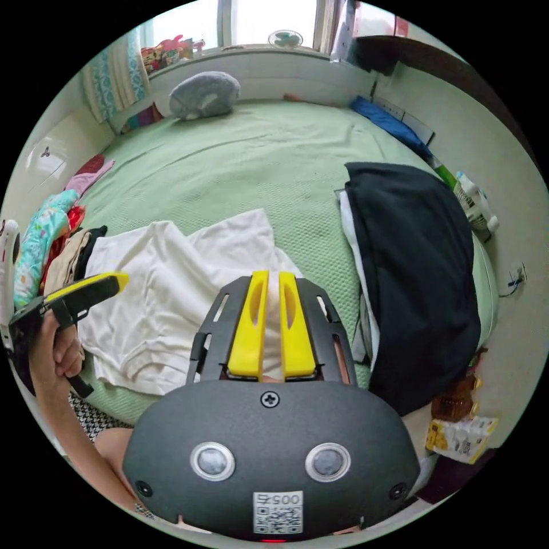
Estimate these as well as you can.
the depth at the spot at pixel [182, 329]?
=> 211 mm
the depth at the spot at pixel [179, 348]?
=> 201 mm
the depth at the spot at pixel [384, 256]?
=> 171 mm
